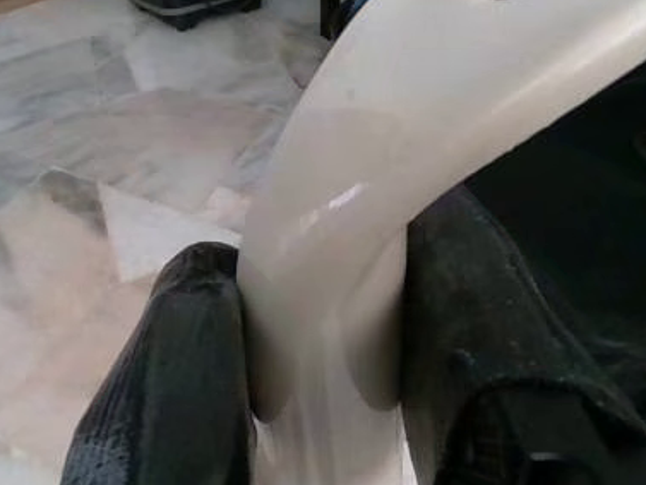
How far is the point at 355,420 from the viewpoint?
8.5 cm

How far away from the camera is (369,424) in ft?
0.285

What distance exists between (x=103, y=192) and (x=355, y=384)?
4.117ft

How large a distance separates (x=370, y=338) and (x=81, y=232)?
1192 millimetres

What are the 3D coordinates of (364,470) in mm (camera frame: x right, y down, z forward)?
(5, 31, 94)

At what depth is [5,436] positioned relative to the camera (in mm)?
900

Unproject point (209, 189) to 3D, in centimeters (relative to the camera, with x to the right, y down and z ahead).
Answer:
(-20.7, -9.6, 126.1)

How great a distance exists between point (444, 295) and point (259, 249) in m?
0.020

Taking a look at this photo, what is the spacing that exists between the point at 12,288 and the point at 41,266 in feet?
0.201

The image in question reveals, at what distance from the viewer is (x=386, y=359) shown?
0.079 m

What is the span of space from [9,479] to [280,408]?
3.008ft

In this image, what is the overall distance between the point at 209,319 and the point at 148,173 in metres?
1.278

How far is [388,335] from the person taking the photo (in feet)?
0.252

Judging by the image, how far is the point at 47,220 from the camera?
1210 mm

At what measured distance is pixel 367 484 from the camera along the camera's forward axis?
0.099m

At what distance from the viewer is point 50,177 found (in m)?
1.297

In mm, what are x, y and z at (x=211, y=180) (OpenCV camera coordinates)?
(-207, -113, 1281)

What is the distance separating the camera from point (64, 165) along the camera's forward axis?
1322 millimetres
